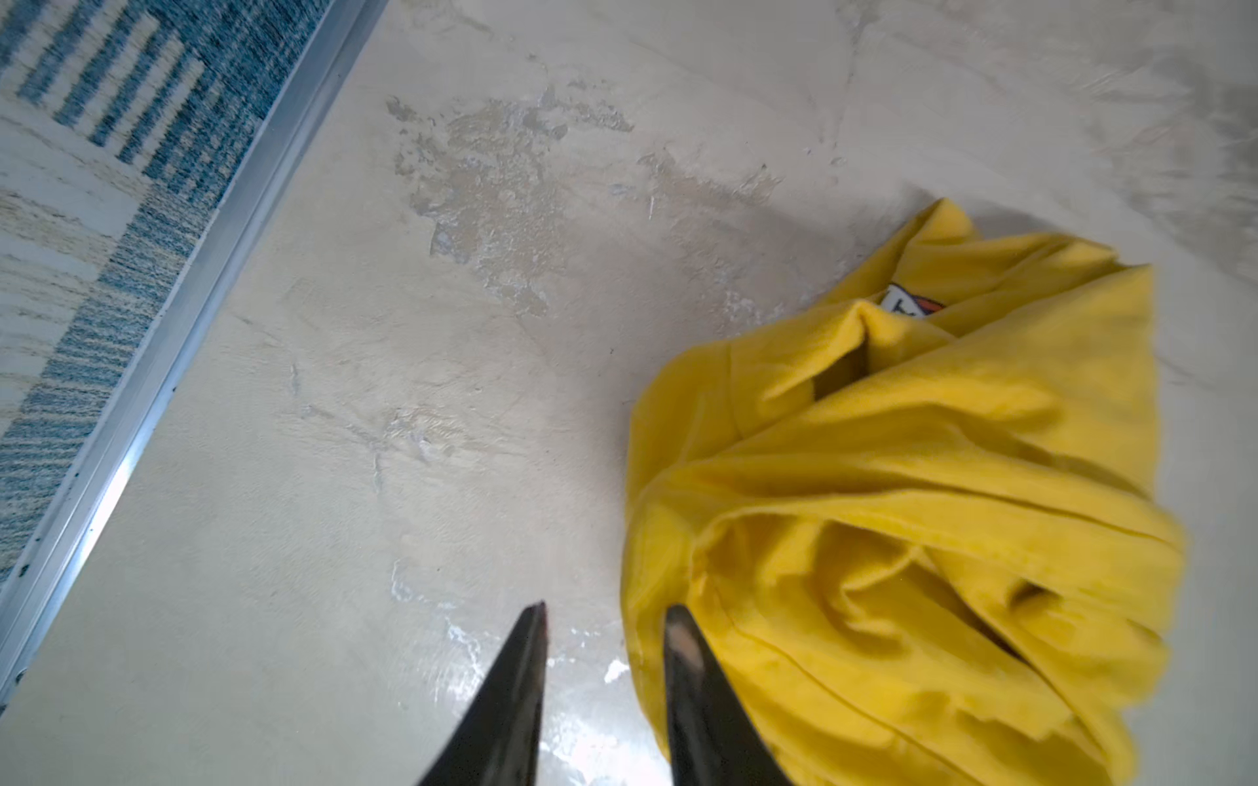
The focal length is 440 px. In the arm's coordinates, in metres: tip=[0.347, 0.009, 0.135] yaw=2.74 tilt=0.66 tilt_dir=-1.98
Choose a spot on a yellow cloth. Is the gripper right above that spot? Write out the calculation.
Yellow cloth: pixel (914, 547)
Where the gripper would land: (600, 545)
Gap right in the picture ≈ 0.089 m
Gap up in the picture ≈ 0.012 m
Picture right, in the arm's axes = (cos(yaw), sin(yaw)) = (cos(2.74), sin(2.74)) = (-0.920, 0.391)
Picture up, in the arm's axes = (-sin(yaw), cos(yaw)) = (-0.391, -0.920)
Move = gap right · picture right + gap up · picture up = 0.089 · (-0.920, 0.391) + 0.012 · (-0.391, -0.920) = (-0.087, 0.024) m
New position = tip + move = (0.347, 0.009) + (-0.087, 0.024) = (0.260, 0.033) m
Distance to move = √((-0.087)² + 0.024²) = 0.090 m
Lined up (within 0.02 m)? 0.090 ≥ 0.02, so no
